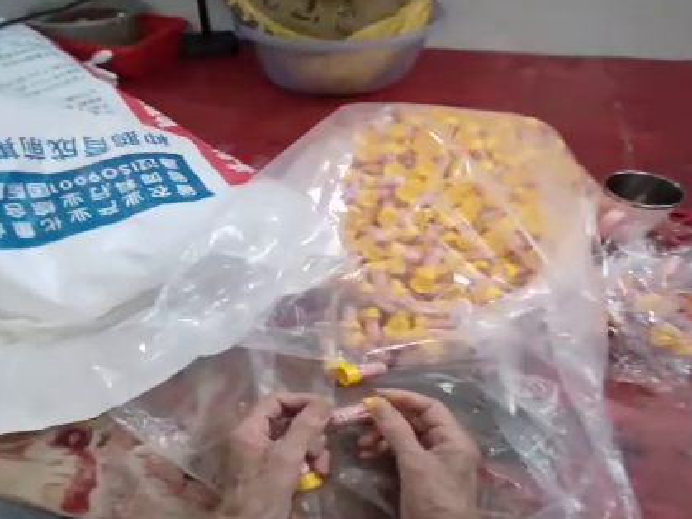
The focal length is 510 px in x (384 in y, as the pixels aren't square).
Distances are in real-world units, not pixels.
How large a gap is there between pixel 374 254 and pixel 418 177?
0.126 meters

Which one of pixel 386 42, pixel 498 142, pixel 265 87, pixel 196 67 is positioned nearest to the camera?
pixel 498 142

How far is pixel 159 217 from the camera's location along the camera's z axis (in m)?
0.506

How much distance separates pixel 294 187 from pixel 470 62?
2.357 ft

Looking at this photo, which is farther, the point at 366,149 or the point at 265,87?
the point at 265,87

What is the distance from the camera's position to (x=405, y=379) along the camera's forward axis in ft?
1.514

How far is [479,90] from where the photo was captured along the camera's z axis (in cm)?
96.4

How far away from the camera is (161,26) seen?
100.0cm

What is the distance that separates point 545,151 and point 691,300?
26.0 cm

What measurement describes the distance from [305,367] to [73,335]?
24.2 cm

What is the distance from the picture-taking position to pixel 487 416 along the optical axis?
44.3cm

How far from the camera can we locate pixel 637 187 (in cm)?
64.9

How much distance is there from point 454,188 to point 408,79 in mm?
490

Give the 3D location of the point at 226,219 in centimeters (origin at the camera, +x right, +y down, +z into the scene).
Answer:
(-11.5, -4.9, 48.5)

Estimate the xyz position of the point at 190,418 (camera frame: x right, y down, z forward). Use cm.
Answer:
(-13.6, 18.3, 41.9)

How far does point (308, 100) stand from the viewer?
0.938 m

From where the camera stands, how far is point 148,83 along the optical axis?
103.8 centimetres

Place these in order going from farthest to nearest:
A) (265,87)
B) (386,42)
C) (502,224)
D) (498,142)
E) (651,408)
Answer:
(265,87)
(386,42)
(498,142)
(502,224)
(651,408)

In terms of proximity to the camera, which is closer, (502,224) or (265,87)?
(502,224)

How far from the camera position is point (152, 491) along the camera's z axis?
1.220 feet

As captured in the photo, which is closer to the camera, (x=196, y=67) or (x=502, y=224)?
(x=502, y=224)

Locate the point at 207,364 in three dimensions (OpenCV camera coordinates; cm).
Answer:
(-13.2, 13.3, 46.6)

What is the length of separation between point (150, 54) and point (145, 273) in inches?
29.05
